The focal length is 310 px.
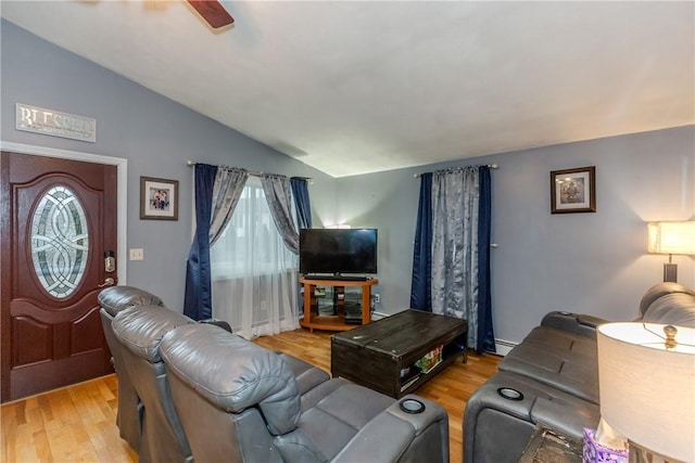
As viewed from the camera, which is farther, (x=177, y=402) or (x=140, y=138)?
(x=140, y=138)

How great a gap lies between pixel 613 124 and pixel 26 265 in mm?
5014

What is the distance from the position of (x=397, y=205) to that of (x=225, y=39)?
111 inches

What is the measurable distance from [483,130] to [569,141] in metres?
0.85

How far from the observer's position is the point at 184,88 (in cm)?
298

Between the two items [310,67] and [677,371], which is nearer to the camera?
[677,371]

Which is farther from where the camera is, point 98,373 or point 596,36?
point 98,373

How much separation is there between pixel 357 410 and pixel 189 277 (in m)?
2.54

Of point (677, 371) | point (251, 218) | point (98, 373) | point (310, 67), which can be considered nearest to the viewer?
point (677, 371)

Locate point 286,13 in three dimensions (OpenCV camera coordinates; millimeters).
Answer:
(-384, -1367, 1938)

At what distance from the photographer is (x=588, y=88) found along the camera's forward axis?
7.33 ft

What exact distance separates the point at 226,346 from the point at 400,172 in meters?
3.76

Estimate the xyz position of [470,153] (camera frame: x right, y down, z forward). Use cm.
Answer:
(142, -90, 357)

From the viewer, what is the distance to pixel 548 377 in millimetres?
1824

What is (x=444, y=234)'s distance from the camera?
3.79m

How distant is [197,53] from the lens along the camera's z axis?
8.04ft

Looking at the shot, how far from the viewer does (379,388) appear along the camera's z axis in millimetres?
2324

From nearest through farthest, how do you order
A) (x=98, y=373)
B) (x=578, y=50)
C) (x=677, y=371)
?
(x=677, y=371) → (x=578, y=50) → (x=98, y=373)

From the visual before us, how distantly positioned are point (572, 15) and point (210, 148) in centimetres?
337

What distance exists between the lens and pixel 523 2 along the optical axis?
1664mm

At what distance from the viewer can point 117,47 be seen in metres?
2.52

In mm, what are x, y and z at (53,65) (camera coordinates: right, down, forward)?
(-2458, -1390, 2588)

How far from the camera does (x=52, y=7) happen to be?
220 centimetres
